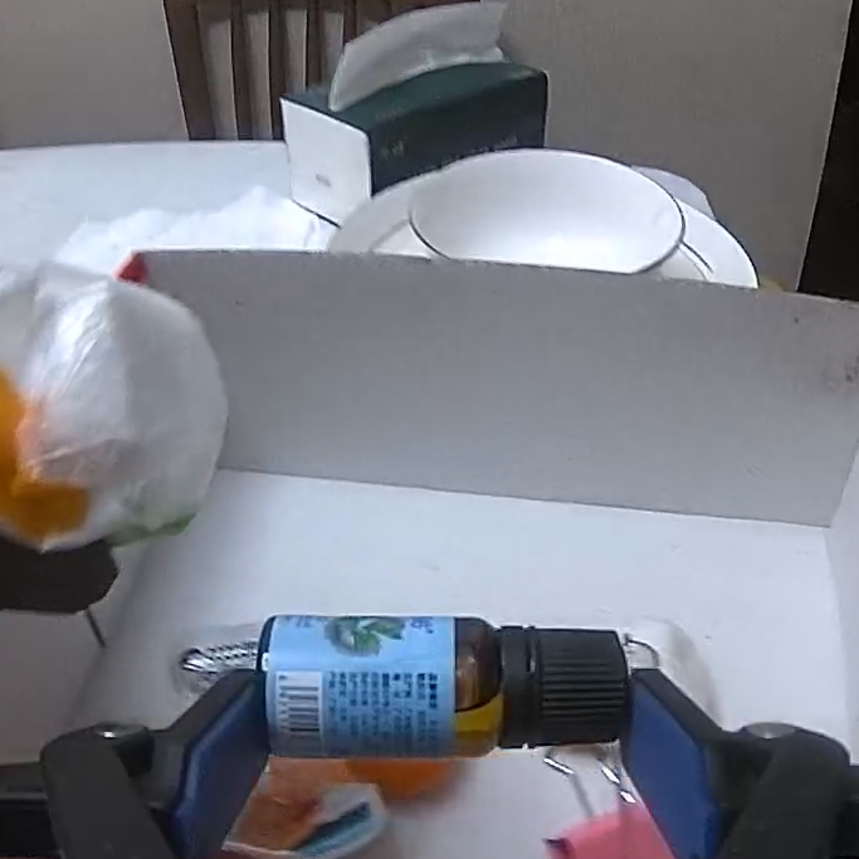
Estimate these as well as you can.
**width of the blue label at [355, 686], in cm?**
It measures about 2.7 cm.

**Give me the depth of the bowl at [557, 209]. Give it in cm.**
About 41.2 cm from the camera.

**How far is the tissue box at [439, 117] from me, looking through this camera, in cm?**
It's roughly 51.2 cm from the lens.

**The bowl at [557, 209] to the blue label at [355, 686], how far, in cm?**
32.3 cm

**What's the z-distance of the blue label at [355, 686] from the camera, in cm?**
Depth: 13.2 cm.

